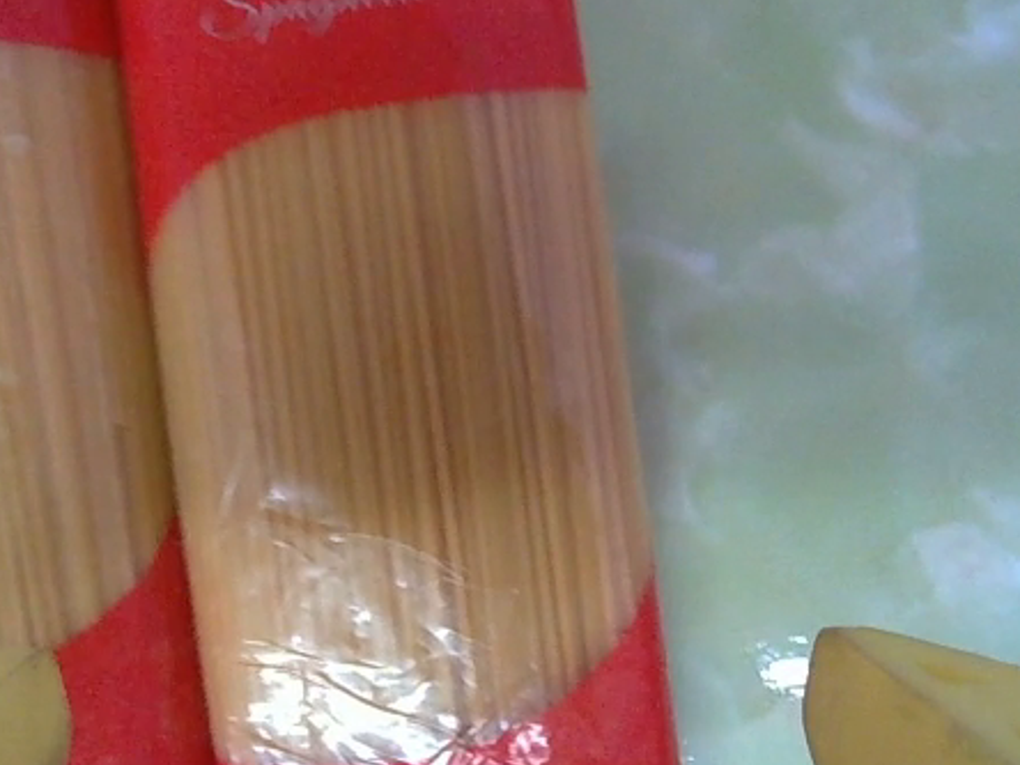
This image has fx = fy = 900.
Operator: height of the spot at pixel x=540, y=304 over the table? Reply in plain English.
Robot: Its height is 24 mm.
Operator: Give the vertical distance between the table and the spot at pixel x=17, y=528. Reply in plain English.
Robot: It's 38 mm up.
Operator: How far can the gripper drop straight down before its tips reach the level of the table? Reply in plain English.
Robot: The drop is 87 mm.
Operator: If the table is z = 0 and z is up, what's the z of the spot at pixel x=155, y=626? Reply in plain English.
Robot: It's 24 mm up.
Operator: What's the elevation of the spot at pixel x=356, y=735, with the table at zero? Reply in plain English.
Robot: Its height is 29 mm.
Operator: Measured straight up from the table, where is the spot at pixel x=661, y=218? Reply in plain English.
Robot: Its height is 0 mm.
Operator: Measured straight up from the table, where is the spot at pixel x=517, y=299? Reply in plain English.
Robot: It's 26 mm up.
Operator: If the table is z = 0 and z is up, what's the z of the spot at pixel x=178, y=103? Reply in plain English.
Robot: Its height is 28 mm.
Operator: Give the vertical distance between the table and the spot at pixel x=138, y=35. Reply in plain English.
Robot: Its height is 25 mm.
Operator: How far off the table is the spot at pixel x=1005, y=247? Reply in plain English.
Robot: Its height is 0 mm.
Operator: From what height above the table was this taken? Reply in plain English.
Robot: The camera is at 180 mm.
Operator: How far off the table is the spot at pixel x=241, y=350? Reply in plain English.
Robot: It's 28 mm up.
